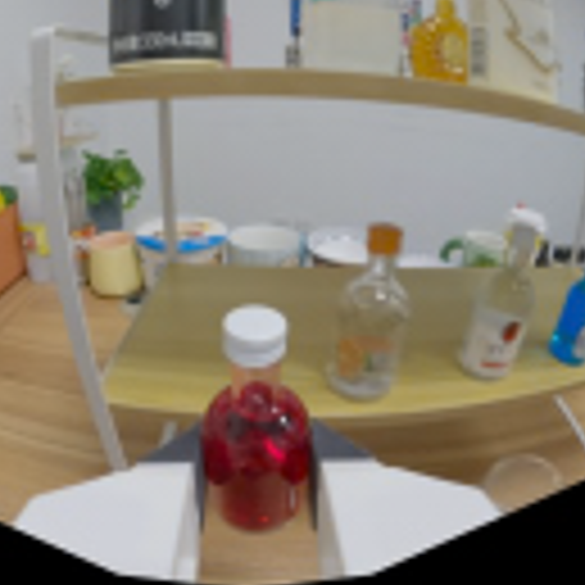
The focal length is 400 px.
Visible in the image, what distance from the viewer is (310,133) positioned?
1.857 meters

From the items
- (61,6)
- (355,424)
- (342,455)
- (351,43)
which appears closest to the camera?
(342,455)

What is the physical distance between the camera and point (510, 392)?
221 millimetres

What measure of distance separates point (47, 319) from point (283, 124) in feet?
5.262

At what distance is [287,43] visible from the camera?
5.366ft

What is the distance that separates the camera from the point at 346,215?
207.0cm

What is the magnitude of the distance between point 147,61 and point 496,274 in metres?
0.218

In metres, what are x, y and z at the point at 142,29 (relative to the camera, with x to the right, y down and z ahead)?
(-0.058, -0.104, 0.125)

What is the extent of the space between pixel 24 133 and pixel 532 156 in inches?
100.95

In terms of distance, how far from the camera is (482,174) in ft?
6.560

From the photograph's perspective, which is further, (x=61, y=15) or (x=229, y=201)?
(x=229, y=201)

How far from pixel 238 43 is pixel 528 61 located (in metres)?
1.873

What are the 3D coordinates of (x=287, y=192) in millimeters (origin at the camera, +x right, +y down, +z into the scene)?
(-18, -510, 1996)

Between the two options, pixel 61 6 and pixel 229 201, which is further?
pixel 229 201

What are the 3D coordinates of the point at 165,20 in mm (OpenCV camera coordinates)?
(-48, -107, 124)

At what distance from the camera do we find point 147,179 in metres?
1.911

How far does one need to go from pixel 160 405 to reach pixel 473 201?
224.7 cm

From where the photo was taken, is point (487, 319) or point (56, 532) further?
point (487, 319)

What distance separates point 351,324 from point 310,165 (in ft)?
6.081

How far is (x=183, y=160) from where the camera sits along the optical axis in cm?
188.3

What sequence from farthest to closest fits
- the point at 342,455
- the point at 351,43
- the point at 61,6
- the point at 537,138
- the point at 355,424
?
the point at 537,138 → the point at 61,6 → the point at 355,424 → the point at 351,43 → the point at 342,455

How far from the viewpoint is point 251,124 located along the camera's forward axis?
1.820 metres

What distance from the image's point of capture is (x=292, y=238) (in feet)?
2.102
